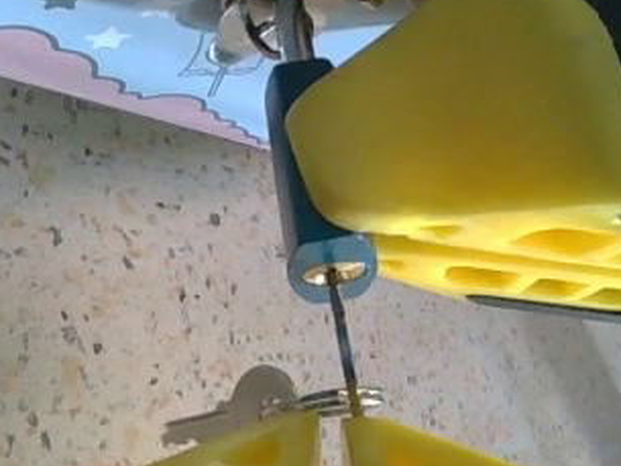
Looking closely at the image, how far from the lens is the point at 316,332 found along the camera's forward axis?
20.3cm

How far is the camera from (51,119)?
150mm

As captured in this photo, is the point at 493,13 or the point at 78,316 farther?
the point at 78,316

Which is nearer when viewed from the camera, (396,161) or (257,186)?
(396,161)

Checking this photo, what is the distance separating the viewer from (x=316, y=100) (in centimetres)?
9.9

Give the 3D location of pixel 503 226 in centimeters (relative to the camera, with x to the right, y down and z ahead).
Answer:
(2.1, -0.1, 8.8)

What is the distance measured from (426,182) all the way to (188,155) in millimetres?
100

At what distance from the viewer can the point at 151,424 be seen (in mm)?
150

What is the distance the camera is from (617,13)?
8.4 centimetres

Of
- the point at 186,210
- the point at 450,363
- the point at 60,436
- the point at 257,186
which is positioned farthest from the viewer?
the point at 450,363

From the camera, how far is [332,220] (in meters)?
0.097

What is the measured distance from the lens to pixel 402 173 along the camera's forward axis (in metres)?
0.092

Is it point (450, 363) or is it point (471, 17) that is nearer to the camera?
point (471, 17)

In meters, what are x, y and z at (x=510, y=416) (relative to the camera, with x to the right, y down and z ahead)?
(0.073, 0.066, 0.293)

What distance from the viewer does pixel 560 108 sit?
83mm

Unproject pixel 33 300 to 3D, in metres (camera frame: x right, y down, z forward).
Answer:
(-0.047, 0.011, 0.136)

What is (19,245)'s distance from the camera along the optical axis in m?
0.136

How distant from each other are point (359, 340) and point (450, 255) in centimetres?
12.2

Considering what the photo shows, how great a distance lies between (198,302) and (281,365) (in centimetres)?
3.0

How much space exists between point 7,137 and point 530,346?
247 millimetres

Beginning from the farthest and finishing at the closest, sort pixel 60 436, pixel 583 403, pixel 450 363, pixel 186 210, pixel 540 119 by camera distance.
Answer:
pixel 583 403 → pixel 450 363 → pixel 186 210 → pixel 60 436 → pixel 540 119

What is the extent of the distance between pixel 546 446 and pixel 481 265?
237 mm

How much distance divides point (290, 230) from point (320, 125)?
0.045 ft
